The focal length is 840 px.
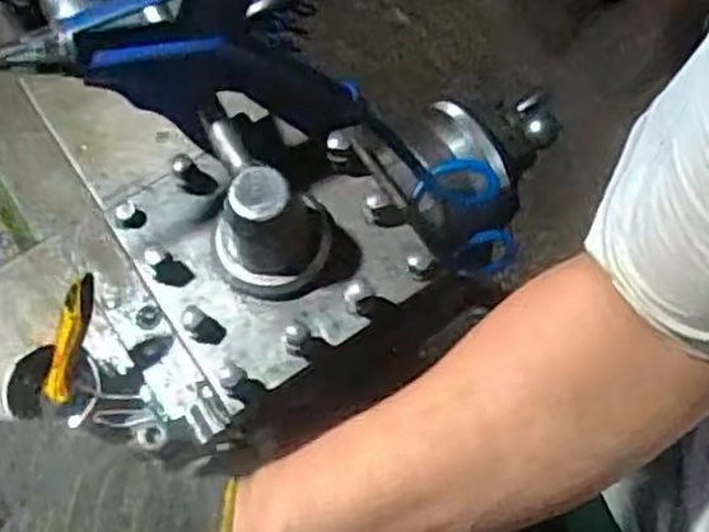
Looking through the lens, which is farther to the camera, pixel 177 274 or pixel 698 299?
pixel 177 274

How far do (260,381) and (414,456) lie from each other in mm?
103

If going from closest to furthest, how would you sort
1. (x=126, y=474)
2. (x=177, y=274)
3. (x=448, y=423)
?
(x=126, y=474), (x=448, y=423), (x=177, y=274)

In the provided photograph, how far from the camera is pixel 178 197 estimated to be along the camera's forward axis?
46.7 centimetres

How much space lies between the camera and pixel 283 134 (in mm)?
453

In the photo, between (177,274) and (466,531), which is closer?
(466,531)

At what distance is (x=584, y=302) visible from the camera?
0.38m

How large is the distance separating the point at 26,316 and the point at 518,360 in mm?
389

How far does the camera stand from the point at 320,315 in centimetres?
43.1

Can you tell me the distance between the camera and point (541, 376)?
0.36m

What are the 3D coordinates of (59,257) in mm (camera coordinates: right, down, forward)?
(-217, -6, 616)

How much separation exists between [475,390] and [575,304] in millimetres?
64

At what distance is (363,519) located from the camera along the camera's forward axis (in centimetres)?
33.9

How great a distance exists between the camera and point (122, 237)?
0.46 m

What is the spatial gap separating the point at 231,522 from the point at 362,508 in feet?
0.18

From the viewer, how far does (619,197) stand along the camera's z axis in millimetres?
381

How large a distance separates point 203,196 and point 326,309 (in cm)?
9.9

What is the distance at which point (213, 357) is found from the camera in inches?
17.07

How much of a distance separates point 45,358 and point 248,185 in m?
0.22

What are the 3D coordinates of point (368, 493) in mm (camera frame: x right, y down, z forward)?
(6, 93, 341)

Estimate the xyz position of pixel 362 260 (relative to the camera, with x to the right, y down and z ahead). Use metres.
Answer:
(0.004, -0.003, 0.434)

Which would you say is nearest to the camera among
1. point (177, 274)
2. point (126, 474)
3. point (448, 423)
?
point (126, 474)

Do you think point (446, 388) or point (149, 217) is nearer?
point (446, 388)
